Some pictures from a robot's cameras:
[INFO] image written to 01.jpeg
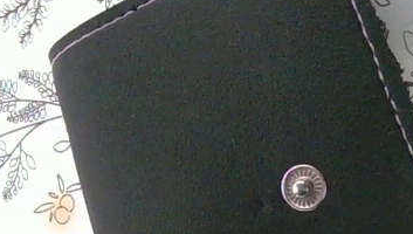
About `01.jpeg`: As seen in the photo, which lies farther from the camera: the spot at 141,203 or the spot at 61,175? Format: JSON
{"answer": "spot at 61,175"}
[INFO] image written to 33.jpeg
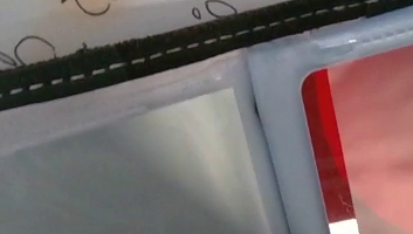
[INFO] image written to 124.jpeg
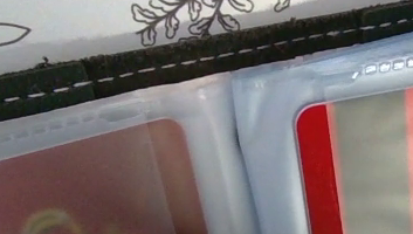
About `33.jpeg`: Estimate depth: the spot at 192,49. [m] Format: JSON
{"answer_m": 0.086}
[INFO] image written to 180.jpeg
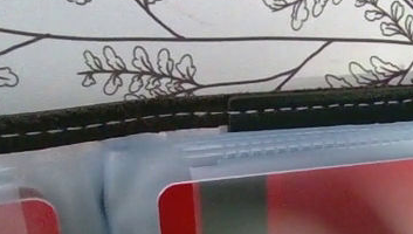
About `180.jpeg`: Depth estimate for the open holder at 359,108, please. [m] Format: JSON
{"answer_m": 0.091}
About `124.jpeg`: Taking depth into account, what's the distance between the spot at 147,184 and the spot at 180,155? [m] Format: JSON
{"answer_m": 0.006}
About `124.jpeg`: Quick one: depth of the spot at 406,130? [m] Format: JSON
{"answer_m": 0.076}
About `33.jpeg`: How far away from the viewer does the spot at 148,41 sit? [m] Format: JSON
{"answer_m": 0.087}
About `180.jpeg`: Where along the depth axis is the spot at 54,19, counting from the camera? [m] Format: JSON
{"answer_m": 0.086}
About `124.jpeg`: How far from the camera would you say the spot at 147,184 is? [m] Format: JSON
{"answer_m": 0.077}
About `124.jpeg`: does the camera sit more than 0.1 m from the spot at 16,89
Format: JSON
{"answer": false}
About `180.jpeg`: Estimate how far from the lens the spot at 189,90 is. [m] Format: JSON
{"answer_m": 0.091}
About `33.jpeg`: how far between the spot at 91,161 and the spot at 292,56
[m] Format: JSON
{"answer_m": 0.037}
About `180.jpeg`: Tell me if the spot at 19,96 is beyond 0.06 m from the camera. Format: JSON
{"answer": true}
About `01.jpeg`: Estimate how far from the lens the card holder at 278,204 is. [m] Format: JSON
{"answer_m": 0.099}
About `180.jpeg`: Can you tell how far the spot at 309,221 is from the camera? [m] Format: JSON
{"answer_m": 0.086}
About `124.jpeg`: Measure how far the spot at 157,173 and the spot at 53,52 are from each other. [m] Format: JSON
{"answer_m": 0.022}
